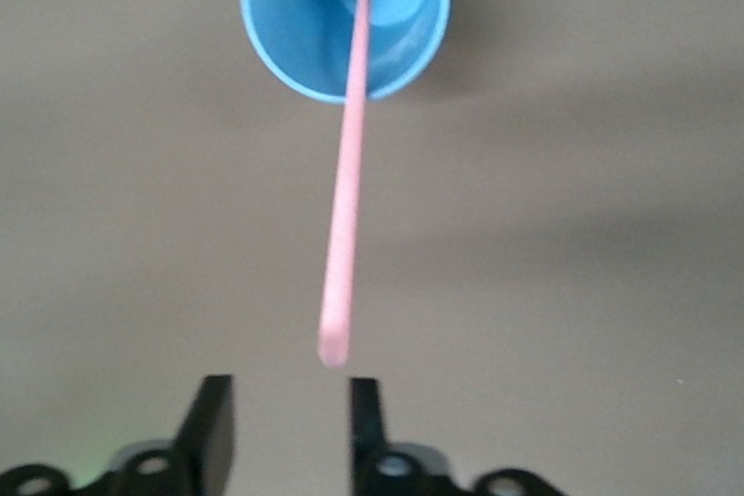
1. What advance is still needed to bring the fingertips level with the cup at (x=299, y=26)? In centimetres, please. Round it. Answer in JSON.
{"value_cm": 15}
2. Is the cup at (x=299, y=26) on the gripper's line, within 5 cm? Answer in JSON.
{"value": false}
